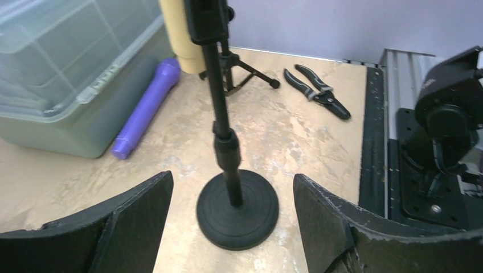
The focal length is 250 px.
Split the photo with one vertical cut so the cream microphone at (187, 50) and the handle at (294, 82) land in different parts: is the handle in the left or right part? right
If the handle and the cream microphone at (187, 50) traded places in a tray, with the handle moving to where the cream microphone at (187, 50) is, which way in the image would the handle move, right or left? left
